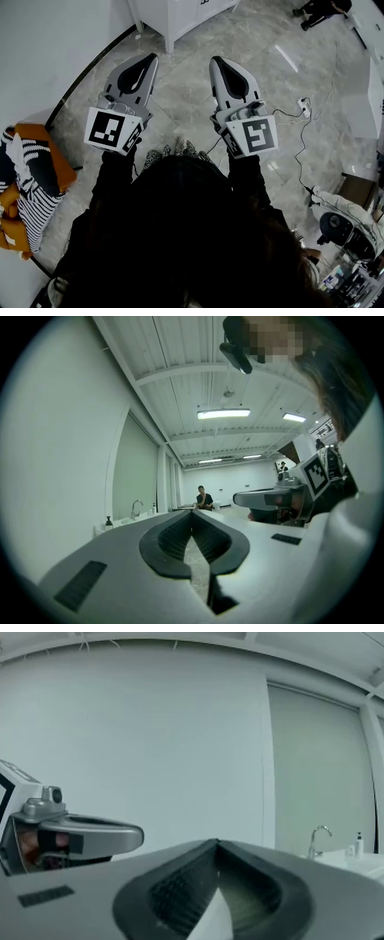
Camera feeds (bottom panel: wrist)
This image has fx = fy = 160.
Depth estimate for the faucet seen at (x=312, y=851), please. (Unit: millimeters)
923 mm

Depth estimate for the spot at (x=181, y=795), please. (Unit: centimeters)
109.5 cm

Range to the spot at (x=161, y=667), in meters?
1.263 m

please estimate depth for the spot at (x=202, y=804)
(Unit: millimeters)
1083 mm

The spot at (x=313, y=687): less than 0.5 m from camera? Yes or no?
no

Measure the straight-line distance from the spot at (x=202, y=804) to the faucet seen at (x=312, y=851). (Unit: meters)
0.837 m

